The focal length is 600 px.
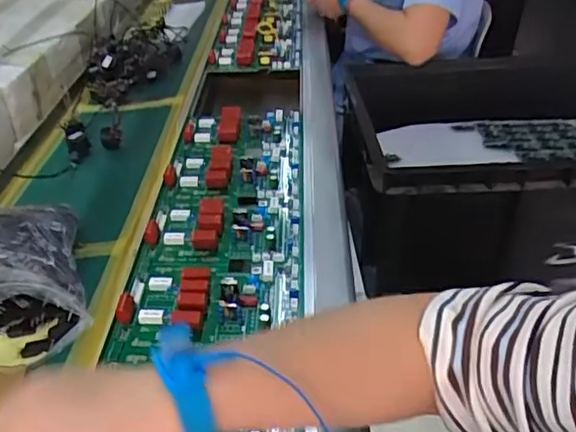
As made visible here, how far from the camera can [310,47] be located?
3.541ft

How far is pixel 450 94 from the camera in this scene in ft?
3.742

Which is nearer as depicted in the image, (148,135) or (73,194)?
(73,194)

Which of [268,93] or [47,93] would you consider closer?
[47,93]

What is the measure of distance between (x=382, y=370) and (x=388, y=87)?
0.726m

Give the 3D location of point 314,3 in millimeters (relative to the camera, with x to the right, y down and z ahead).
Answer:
(52, -426, 1202)

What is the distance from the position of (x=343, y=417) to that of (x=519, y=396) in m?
0.105

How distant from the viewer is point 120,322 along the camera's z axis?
0.538 meters

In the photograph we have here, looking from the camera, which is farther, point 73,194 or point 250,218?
point 73,194

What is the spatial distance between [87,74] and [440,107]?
0.645m

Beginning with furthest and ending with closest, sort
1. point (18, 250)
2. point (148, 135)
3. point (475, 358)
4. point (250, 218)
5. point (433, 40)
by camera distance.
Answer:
1. point (433, 40)
2. point (148, 135)
3. point (250, 218)
4. point (18, 250)
5. point (475, 358)

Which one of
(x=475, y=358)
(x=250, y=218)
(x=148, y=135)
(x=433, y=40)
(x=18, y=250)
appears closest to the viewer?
(x=475, y=358)

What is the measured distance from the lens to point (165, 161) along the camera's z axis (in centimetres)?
75.3

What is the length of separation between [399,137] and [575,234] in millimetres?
317

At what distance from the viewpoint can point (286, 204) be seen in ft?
2.255

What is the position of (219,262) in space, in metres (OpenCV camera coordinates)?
(-0.071, 0.048, 0.617)

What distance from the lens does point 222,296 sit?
554 millimetres

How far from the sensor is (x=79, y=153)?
0.778m

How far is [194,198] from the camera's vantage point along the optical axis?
27.93 inches

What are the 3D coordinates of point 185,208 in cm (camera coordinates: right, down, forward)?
(-12.0, -0.9, 69.4)

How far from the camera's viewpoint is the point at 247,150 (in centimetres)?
80.0

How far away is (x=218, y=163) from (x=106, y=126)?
187mm

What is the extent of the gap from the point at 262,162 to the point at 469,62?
490 millimetres
